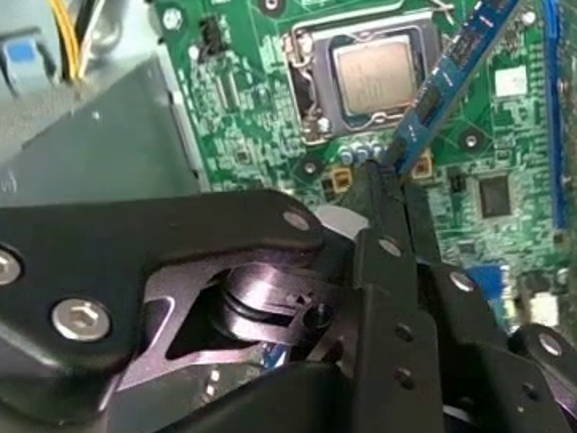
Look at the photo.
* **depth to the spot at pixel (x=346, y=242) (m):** 0.132
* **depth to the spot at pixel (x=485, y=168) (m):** 0.289
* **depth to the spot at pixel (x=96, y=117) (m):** 0.230
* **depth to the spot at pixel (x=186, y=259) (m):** 0.096
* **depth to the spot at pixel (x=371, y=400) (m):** 0.076
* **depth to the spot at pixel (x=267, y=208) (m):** 0.118
